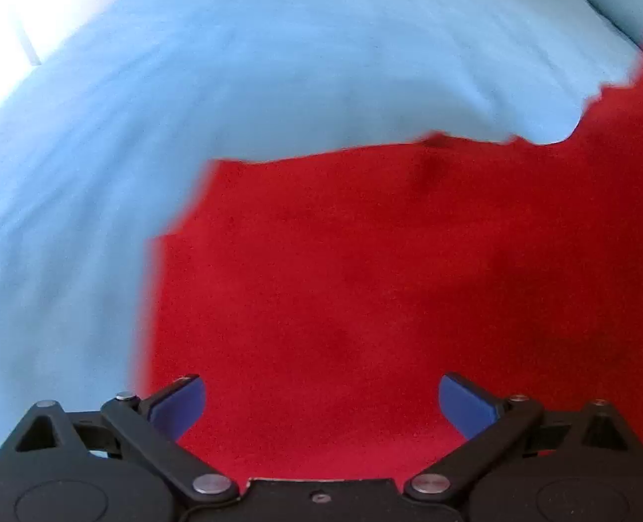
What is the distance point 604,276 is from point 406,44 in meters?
0.308

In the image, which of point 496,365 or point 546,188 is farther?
point 546,188

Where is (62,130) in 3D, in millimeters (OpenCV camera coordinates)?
(-272, -145, 303)

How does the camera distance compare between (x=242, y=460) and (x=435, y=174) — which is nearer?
(x=242, y=460)

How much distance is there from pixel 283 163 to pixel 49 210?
0.650 feet

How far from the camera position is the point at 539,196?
0.723 feet

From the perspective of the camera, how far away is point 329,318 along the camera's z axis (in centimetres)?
18.1

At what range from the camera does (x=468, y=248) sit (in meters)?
0.198

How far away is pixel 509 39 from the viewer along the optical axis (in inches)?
14.67

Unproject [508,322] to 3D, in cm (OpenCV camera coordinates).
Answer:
(9.8, 3.0, 17.5)

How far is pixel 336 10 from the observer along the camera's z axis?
41.4 centimetres

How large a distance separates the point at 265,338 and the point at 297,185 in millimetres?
104

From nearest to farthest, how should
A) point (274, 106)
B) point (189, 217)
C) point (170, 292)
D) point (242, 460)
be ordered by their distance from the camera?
point (242, 460) → point (170, 292) → point (189, 217) → point (274, 106)

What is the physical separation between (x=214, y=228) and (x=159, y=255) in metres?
0.038

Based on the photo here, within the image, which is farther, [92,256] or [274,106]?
[274,106]

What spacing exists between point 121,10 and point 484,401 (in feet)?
2.672

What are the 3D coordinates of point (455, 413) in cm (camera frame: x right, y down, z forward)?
(4.7, 5.2, 11.4)

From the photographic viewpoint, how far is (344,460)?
0.470 ft

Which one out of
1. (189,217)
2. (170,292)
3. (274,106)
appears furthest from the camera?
(274,106)

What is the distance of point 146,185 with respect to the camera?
24.6cm

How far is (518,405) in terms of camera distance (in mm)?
87

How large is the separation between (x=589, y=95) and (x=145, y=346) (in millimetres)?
482

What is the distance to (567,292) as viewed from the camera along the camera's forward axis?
7.08 inches
